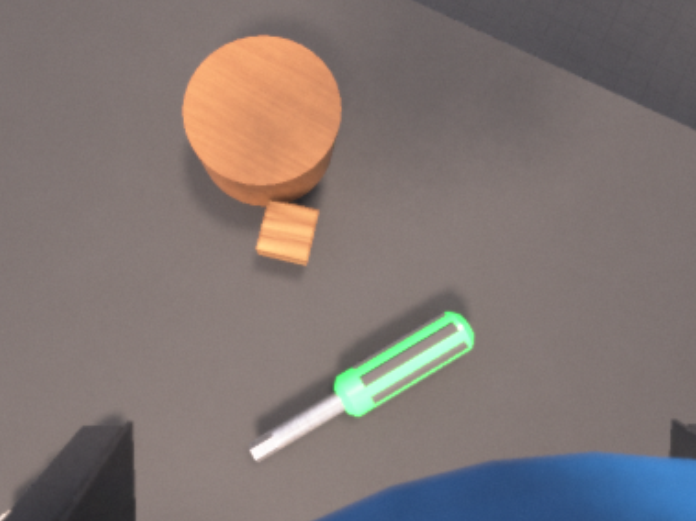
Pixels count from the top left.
According to the camera on the gripper, do we move up or down to point at the cylinder?
Up
In the wrist image, what vertical offset does the cube have from the end effector's pointing axis?
1.1 in up
Which of the screwdriver and the spot at (483,393) is closer to the fingertips?
The screwdriver
Starting from the current fingertip position, how should the arm move in the gripper frame to reach the spot at (533,180)?
3.4 in to the right, 1.9 in up, 5.6 in forward
teleop check: sideways distance from claw to the cube?
0.8 in to the left
